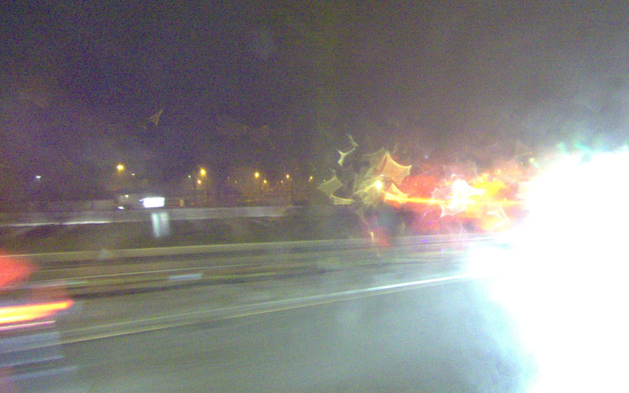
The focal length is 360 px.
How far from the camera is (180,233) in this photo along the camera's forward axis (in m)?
9.17

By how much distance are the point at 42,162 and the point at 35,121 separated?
2374 mm

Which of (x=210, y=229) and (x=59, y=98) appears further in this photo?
(x=59, y=98)

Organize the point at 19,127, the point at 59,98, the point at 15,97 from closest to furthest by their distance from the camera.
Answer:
the point at 19,127
the point at 15,97
the point at 59,98

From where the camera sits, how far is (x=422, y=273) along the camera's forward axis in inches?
283

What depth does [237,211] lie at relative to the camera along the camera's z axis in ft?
34.2

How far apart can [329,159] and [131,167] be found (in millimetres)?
7995

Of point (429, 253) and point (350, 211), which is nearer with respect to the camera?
point (429, 253)

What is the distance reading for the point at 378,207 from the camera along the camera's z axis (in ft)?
43.4

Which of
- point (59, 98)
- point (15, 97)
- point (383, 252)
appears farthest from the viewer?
point (59, 98)

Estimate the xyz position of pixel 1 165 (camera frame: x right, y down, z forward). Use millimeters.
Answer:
(-9391, -902, 10612)

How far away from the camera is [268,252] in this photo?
573cm

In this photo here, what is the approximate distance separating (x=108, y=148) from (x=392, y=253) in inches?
358

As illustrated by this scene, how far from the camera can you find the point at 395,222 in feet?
43.3

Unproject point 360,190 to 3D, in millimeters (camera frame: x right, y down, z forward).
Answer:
(1664, -199, 13017)

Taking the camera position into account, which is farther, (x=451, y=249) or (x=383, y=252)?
(x=451, y=249)

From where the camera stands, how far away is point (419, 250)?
985 centimetres

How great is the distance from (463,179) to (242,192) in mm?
15560

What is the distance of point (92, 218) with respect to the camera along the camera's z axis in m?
10.2

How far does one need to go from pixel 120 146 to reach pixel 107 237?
416 cm

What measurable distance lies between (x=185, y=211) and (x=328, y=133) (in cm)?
512

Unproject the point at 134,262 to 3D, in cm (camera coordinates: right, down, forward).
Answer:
(-238, 83, 467)

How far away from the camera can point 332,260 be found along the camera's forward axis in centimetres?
797
